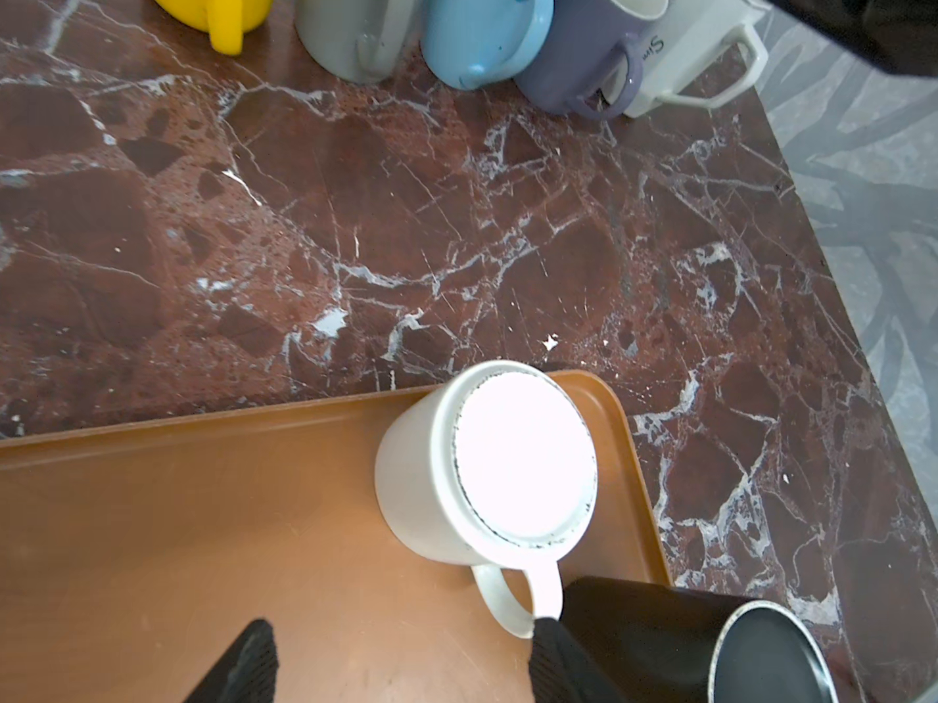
[request] Work out whether, in its camera frame, the gripper shifts up or down to point straight at the black mug at column 764, row 688.
1. up 2. down
[reply] 2.
[request] how much left or right till im lined up with the handle at column 545, row 587
1. left by 6.1 centimetres 2. right by 6.1 centimetres
[reply] 2.
[request] how far do the fingers have to go forward to get to the black mug at column 764, row 688
1. 4.8 centimetres 2. 8.6 centimetres 3. 1.5 centimetres 4. 2.7 centimetres
[reply] 1.
[request] Does the TCP fall short of the handle at column 545, row 587 after 4 centimetres along its heading?
1. Yes 2. No
[reply] 1.
[request] Sideways adjustment for the tray at column 48, row 546?
1. right by 14.8 centimetres 2. left by 14.8 centimetres
[reply] 2.
[request] How big is the gap between the gripper tips and the white mug at column 485, row 470?
1. 9.1 centimetres 2. 4.3 centimetres 3. 1.0 centimetres 4. 2.0 centimetres
[reply] 1.
